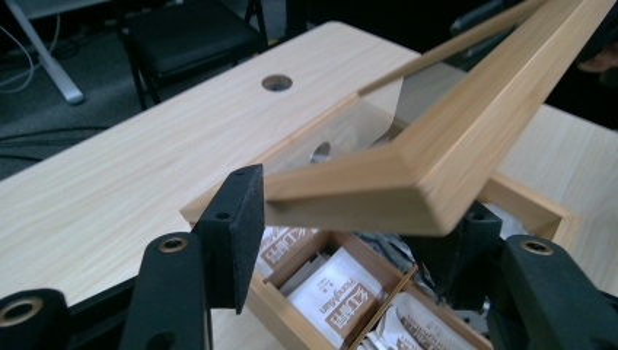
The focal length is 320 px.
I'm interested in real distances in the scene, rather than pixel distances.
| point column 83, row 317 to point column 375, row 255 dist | 8 inches |
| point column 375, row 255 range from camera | 9 inches |
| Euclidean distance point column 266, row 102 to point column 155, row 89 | 26 inches |
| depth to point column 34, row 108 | 56 inches |
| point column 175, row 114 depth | 18 inches |
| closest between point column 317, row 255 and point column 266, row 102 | point column 317, row 255 |
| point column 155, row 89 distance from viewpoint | 38 inches |
